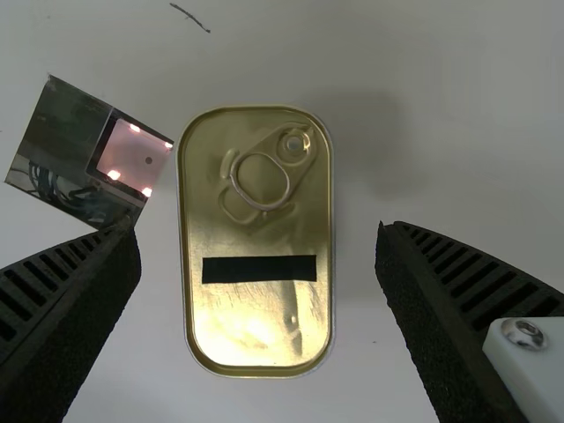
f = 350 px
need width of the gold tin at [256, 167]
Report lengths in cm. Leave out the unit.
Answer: 5.6
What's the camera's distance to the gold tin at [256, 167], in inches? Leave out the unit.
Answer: 4.9
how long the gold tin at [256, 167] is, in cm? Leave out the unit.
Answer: 10.0
